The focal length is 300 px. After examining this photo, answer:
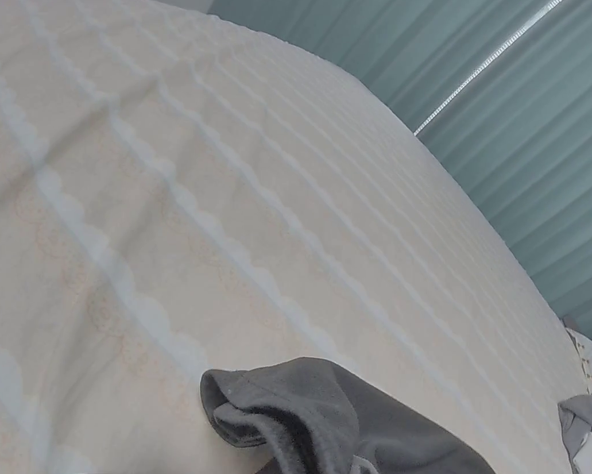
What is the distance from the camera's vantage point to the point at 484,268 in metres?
0.585

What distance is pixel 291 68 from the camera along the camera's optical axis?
64.7cm

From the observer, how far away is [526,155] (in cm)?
120.7

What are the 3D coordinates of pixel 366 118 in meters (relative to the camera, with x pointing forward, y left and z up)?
(0.756, -0.172, 0.310)

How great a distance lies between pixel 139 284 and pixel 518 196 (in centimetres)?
165.0

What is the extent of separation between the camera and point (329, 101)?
636 millimetres

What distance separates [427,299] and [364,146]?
0.341 meters

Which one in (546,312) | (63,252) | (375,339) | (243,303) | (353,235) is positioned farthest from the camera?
(546,312)

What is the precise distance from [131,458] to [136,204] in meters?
0.144

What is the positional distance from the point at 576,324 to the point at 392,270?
1.766 m

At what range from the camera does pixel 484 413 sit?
245 millimetres

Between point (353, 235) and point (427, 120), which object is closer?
point (353, 235)

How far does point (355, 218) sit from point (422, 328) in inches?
5.62

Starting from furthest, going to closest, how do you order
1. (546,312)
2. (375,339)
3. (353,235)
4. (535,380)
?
(546,312), (535,380), (353,235), (375,339)

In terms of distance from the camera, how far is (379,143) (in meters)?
0.662

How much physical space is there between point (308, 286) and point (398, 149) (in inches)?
26.15

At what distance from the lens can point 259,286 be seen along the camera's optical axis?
199 mm

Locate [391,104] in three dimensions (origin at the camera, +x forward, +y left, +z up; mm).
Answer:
(1505, -479, 713)

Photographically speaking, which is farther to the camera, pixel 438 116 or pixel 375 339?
pixel 438 116

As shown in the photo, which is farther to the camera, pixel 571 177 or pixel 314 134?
pixel 571 177

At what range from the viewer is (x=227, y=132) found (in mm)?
300

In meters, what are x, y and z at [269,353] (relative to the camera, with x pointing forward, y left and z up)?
(0.168, 0.017, -0.068)

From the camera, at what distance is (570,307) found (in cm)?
122.3
